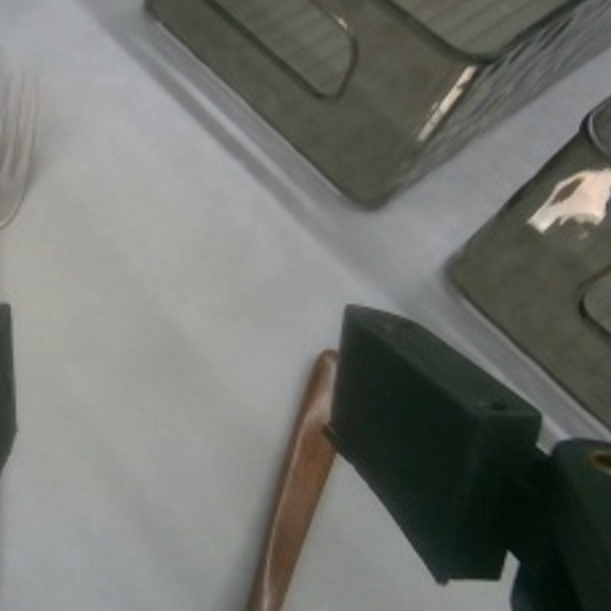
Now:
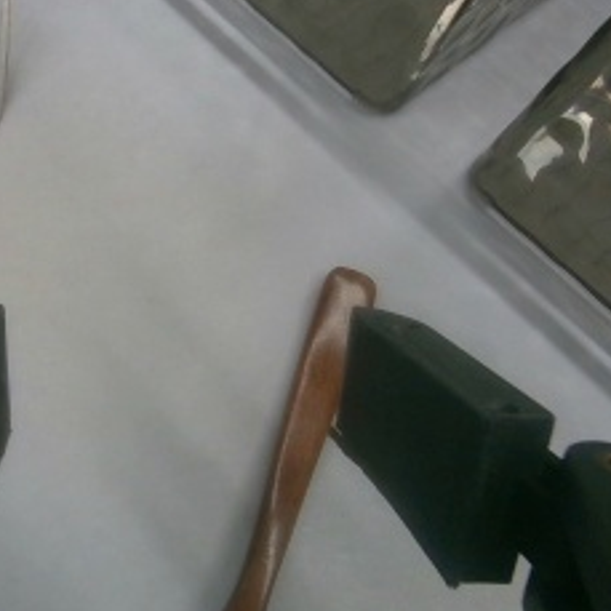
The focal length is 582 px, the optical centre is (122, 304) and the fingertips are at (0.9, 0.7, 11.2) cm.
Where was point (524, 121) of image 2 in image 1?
[493, 226]
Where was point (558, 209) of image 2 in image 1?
[523, 305]
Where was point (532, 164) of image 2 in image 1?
[499, 263]
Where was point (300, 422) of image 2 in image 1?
[292, 492]
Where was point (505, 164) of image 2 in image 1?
[476, 262]
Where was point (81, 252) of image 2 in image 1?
[93, 326]
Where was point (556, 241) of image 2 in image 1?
[522, 333]
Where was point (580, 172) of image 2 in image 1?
[541, 274]
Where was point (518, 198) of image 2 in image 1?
[489, 293]
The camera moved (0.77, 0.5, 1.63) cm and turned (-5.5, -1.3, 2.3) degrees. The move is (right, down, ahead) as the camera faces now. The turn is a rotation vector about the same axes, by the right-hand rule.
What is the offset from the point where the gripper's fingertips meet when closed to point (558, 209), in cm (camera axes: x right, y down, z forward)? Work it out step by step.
In image 1: (523, 305)
Lens distortion: small
Without the rotation = (523, 305) rotated by (5.5, 1.3, -2.3) degrees = (544, 232)
Disparity in y = 232 - 209 = 23 px
Pixels from centre = 232 - 304 = -72 px
Depth = (focal length × move down - pixels from centre × move ahead) / disparity = (582 × 0.5 - (-72) × 1.63) / 23 = (291 - (-117.36)) / 23 = 408.36 / 23 = 17.8 cm
Right of the camera = (x - centre x) × depth / focal length = (558 - 122) × 17.8 / 582 = 13.3 cm
Down from the camera = (y - centre y) × depth / focal length = (209 - 304) × 17.8 / 582 = -2.9 cm
From the fingertips = (right, down, depth) - fingertips = (13.3, -2.9, 17.8) - (0.9, 0.7, 11.2) = (12.4, -3.6, 6.6) cm
Between the fingers? no
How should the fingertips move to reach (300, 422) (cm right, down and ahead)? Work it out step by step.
In image 1: (292, 492)
Lens distortion: small
Without the rotation = (292, 492) rotated by (5.5, 1.3, -2.3) degrees = (308, 426)
Disparity in x = 308 - 300 = 8 px, too small to triangulate
Estimated depth ≈ 16.5 cm
Right of the camera = (x - centre x) × depth / focal length = (300 - 122) × 16.5 / 582 = 5.0 cm
Down from the camera = (y - centre y) × depth / focal length = (422 - 304) × 16.5 / 582 = 3.3 cm
From the fingertips = (right, down, depth) - fingertips = (5.0, 3.3, 16.5) - (0.9, 0.7, 11.2) = (4.1, 2.6, 5.3) cm
Between the fingers? no
